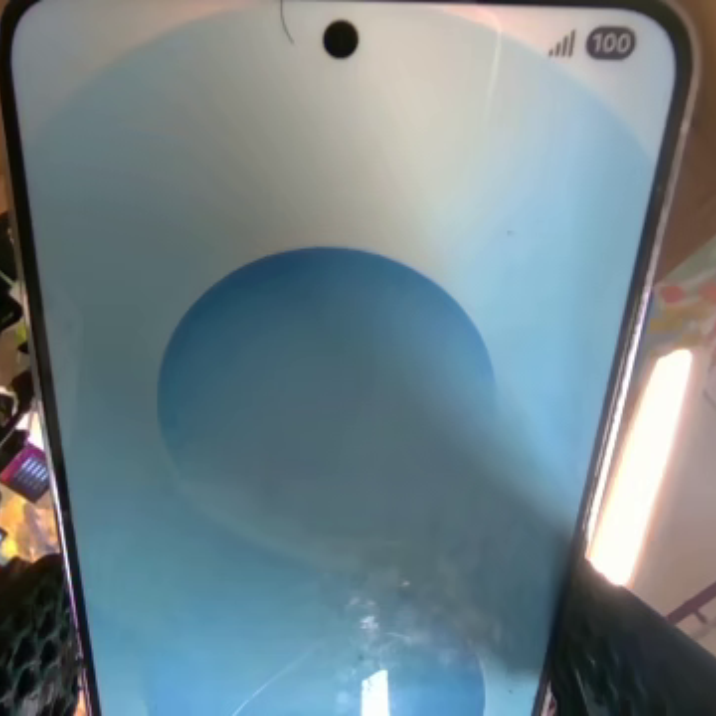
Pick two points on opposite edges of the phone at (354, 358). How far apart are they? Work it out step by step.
True span ≈ 6.9 cm
Edge pixels: (34, 358), (629, 358)
Apparent span = 629 − 34 = 595 px
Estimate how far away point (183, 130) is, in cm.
6.6
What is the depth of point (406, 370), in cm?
7.5
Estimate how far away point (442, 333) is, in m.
0.074
